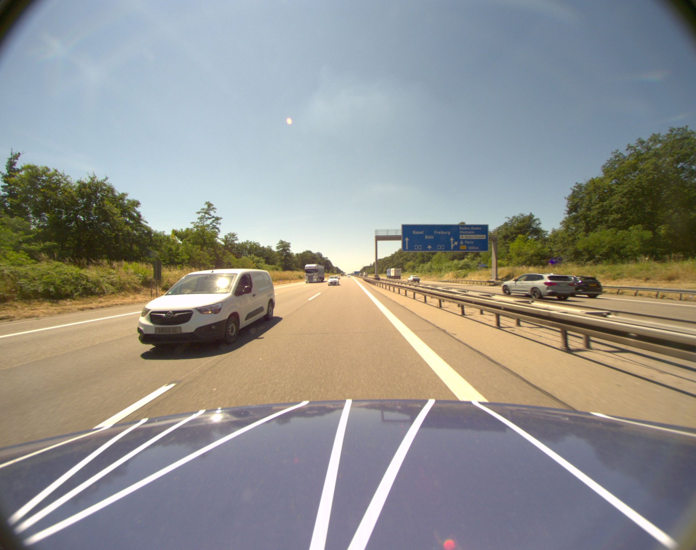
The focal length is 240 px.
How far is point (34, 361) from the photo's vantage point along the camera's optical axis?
5.28 m

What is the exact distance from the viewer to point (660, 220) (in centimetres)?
3273

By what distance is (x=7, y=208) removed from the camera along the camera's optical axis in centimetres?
2309

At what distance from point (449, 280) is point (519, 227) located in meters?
22.2

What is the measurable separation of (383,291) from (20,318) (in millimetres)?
20577

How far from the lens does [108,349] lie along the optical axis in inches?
238

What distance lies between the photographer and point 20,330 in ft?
29.2

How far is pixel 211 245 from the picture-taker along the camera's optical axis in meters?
45.8

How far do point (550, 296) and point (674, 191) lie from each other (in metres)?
31.8

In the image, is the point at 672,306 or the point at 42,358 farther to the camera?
the point at 672,306

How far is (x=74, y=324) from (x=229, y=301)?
9146mm

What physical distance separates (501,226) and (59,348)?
84.1m

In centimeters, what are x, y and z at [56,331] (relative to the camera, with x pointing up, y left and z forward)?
(-191, 1051, 876)

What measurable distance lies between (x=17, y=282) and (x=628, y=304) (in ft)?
108

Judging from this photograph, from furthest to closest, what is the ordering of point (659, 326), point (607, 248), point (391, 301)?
point (607, 248) > point (391, 301) > point (659, 326)

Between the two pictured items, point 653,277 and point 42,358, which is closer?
point 42,358

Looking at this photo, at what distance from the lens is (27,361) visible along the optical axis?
17.3 ft

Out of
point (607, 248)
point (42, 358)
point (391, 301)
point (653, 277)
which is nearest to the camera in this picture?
point (42, 358)

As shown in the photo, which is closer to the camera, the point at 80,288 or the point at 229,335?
the point at 229,335

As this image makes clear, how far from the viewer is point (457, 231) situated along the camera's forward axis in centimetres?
4013

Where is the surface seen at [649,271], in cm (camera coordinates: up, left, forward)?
(53, -2584, 2101)

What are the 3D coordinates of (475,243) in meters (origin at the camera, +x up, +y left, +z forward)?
(5.59, -20.82, 40.17)

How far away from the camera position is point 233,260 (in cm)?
5157
